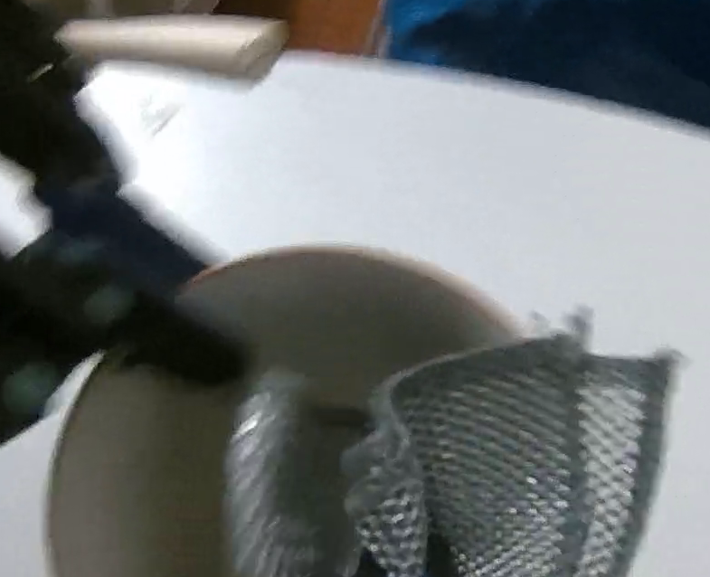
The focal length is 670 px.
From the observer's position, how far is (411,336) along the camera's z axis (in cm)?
14.5

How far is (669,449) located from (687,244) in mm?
80

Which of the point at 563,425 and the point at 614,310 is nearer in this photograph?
the point at 563,425

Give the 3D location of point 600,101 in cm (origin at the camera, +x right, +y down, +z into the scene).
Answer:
(14.2, -11.5, 37.4)

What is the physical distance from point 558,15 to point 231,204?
0.232 metres

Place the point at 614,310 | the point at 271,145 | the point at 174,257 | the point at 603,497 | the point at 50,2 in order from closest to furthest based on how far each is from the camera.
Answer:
the point at 603,497
the point at 174,257
the point at 614,310
the point at 271,145
the point at 50,2

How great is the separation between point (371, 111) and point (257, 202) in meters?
0.058

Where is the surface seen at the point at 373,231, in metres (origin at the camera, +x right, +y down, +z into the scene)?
(0.006, -0.019, 0.226)

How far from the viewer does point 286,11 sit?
4.335 ft

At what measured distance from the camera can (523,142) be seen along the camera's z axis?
0.808 feet

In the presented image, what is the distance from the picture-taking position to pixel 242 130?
246mm

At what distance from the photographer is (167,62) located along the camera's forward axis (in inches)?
10.38

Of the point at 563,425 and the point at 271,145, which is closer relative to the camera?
the point at 563,425

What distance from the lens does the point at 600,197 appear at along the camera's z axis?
236mm

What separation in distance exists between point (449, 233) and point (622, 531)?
13.5 centimetres

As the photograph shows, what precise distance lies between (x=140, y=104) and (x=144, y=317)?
0.161 meters

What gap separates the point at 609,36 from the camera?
1.121 feet

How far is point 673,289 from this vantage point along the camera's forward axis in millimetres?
219

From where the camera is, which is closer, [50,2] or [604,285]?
[604,285]

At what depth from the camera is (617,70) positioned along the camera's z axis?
0.355m

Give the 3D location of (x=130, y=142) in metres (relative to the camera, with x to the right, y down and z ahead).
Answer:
(-0.085, -0.057, 0.244)

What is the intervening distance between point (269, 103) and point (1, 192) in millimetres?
109

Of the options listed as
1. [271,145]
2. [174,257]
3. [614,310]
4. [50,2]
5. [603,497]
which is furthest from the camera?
[50,2]
